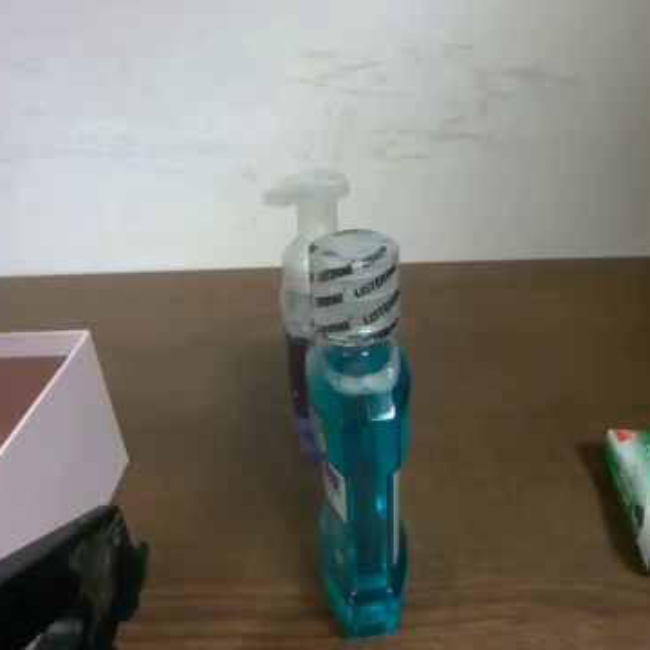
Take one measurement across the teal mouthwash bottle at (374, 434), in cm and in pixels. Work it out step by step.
Actual size ≈ 3.5 cm
Edges: (315, 434), (408, 434)
Apparent size = 408 - 315 = 93 px
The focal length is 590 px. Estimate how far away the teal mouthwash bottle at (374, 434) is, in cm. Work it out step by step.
Distance = focal length × actual size / apparent size = 590 × 3.5 / 93 = 22.2 cm
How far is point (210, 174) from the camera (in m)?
0.577
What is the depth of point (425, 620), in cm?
26.8
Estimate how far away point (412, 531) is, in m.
0.313
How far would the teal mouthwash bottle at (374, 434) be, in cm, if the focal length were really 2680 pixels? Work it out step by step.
Distance = focal length × actual size / apparent size = 2680 × 3.5 / 93 = 100.9 cm
